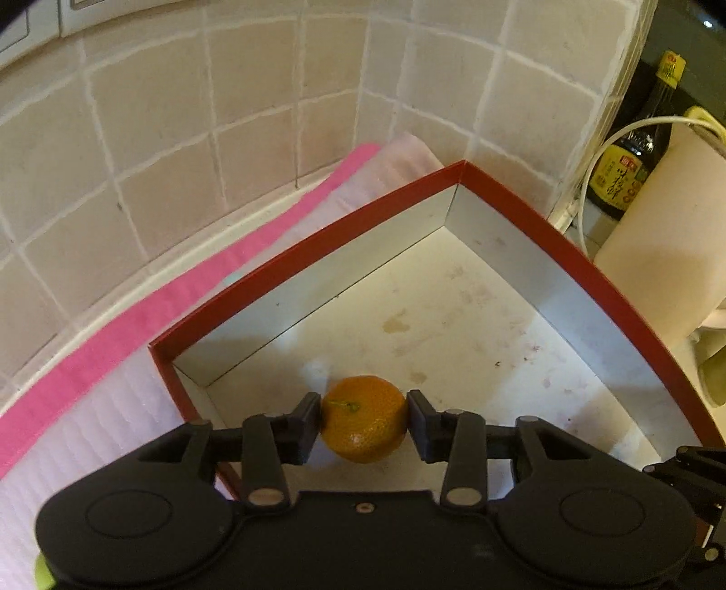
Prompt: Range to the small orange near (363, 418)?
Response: Roughly 12.5cm.

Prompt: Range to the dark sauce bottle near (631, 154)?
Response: Roughly 29.7cm.

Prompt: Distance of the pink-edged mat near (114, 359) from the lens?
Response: Roughly 17.6cm.

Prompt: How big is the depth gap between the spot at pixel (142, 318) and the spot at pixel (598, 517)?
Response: Roughly 14.9cm.

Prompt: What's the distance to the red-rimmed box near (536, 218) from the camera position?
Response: Roughly 18.9cm.

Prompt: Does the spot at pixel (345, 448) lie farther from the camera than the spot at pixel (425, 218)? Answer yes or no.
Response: No.

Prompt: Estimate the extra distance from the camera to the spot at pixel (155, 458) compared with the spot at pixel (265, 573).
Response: Roughly 3.2cm.

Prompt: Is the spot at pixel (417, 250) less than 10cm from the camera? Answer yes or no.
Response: No.

